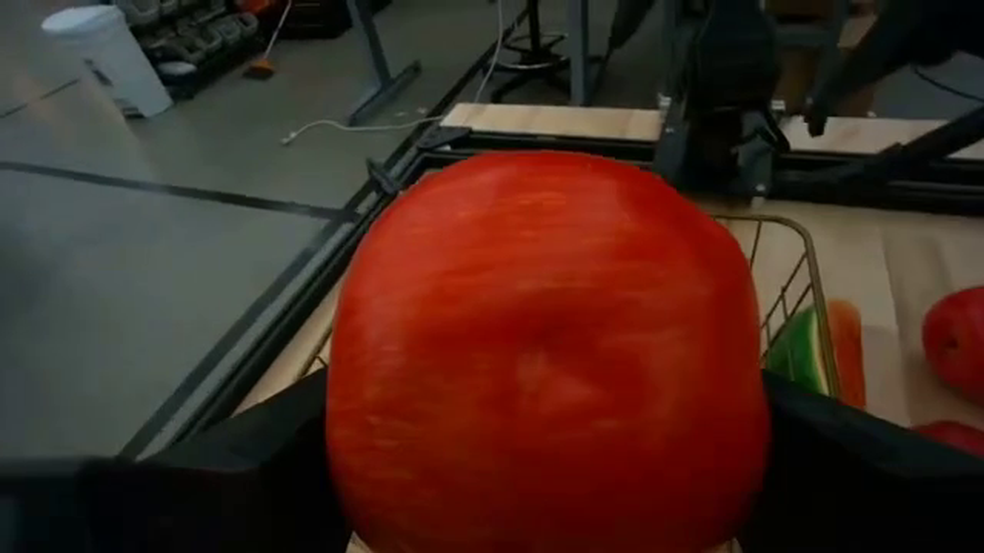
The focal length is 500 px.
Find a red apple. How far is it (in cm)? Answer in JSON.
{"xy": [548, 346], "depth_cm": 6.3}
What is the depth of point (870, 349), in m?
0.397
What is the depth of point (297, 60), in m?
3.575
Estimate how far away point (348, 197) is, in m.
2.218
